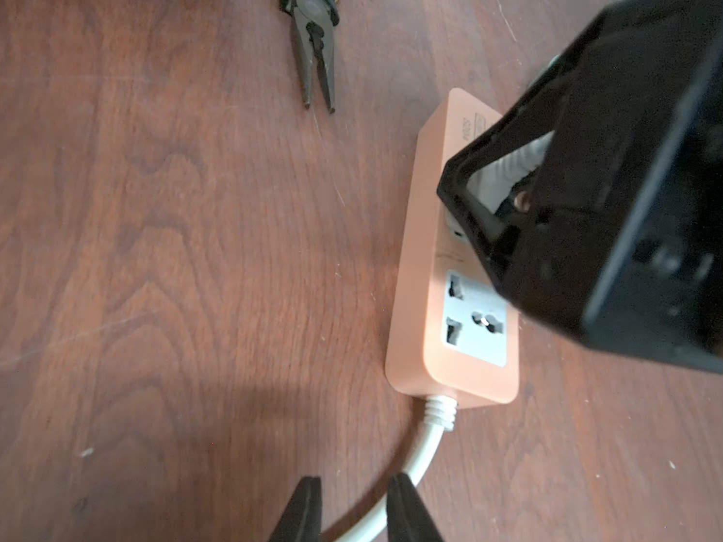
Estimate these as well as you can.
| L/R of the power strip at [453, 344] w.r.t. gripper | right |
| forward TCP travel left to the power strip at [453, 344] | 4.1 cm |
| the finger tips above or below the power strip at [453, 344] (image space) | below |
